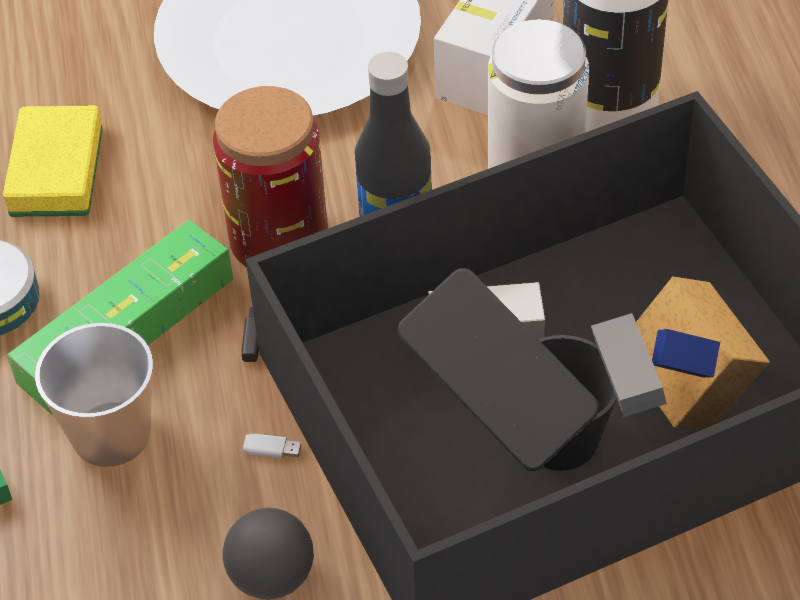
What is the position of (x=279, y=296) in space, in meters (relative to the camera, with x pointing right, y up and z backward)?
(-0.095, 0.003, -1.488)

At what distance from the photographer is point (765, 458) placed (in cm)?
139.2

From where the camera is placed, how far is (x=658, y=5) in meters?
1.569

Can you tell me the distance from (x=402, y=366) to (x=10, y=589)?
35.4 cm

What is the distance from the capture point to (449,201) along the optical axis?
4.908 feet

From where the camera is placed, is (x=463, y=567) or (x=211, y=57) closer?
(x=463, y=567)

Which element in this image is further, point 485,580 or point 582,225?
point 582,225

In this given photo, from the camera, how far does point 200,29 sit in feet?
5.832

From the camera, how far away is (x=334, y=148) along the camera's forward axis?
168.5 cm

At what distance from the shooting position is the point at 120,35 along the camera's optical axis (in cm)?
178.8

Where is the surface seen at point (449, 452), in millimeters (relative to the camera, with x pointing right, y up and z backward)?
(38, -119, -1471)

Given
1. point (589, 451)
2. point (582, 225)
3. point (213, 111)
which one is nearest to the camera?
point (589, 451)

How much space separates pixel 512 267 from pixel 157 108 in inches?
14.76

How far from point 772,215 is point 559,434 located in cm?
26.3

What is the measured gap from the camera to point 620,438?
4.833 ft

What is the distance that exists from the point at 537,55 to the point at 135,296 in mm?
381

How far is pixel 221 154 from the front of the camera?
4.935ft
